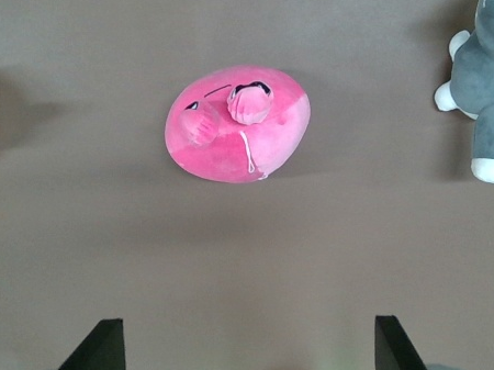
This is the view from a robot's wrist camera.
how far away is the pink toy at [237, 123] from the camera in this shot
Reply in plain English.
=> The depth is 47.6 centimeters.
how much do i slide the jaws over and up or down so they're lined up on the pink toy at [237, 123]
Reply in plain English.
=> The move is 3.1 centimeters to the left and 7.5 centimeters up.
